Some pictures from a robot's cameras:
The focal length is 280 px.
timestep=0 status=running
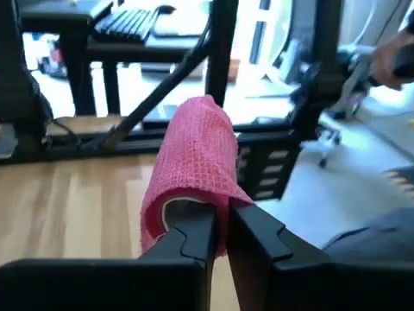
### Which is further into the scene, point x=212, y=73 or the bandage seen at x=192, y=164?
Point x=212, y=73.

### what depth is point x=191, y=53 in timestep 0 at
Around 494 millimeters.

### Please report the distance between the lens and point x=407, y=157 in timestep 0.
Around 2254 millimeters.

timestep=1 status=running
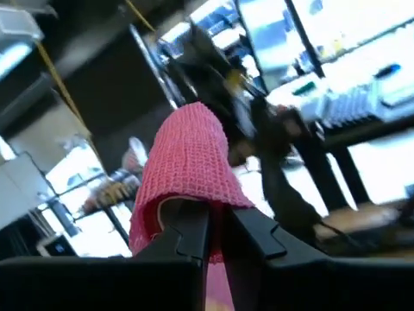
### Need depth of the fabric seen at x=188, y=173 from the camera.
Around 100 millimeters.

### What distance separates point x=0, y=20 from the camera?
Around 2826 millimeters.

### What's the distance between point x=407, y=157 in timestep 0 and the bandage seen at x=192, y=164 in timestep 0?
Around 2644 millimeters.

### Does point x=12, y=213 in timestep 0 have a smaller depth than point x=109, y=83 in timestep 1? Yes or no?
Yes.

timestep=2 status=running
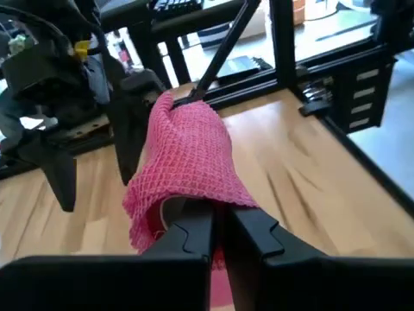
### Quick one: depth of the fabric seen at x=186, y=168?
Around 100 millimeters.

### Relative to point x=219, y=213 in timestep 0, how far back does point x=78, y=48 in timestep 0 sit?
Around 690 millimeters.

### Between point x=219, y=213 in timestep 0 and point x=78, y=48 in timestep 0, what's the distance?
Around 855 millimeters.

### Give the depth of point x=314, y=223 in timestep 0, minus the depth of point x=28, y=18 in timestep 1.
-1620 millimeters.

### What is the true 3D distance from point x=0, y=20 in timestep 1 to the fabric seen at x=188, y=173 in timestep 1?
Around 3806 millimeters.

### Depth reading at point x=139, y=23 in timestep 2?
Around 856 millimeters.

